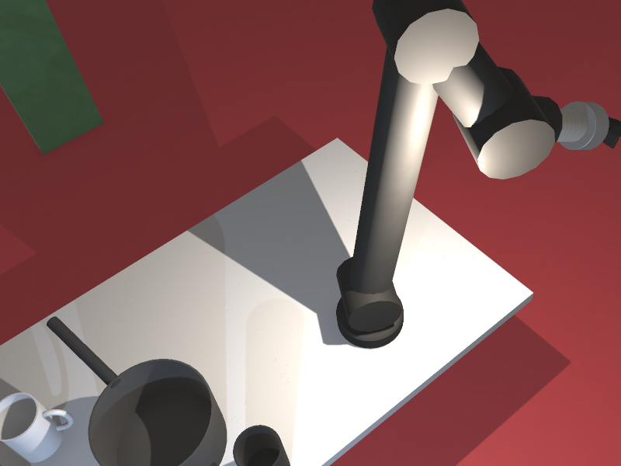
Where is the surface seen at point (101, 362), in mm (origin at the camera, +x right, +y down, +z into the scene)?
(-351, 217, 1064)

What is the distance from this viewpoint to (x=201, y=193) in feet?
8.235

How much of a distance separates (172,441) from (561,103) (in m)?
2.165

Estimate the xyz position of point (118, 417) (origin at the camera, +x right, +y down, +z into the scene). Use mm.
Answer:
(-330, 316, 1088)

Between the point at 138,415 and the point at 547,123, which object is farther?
the point at 138,415

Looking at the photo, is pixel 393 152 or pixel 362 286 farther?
pixel 362 286

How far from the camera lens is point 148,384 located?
1.106 metres

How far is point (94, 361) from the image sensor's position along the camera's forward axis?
1061 millimetres

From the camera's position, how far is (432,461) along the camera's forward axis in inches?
69.23

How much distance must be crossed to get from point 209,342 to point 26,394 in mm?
325

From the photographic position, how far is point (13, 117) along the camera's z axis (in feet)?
9.709

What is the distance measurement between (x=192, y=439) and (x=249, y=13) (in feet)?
8.741

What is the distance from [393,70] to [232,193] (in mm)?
1795

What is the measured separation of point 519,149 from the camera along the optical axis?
754mm

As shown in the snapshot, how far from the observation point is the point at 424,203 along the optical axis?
2.349 metres

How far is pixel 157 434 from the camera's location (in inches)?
43.08

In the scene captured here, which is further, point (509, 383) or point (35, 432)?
point (509, 383)

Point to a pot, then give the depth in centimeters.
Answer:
(150,412), 112.1 centimeters
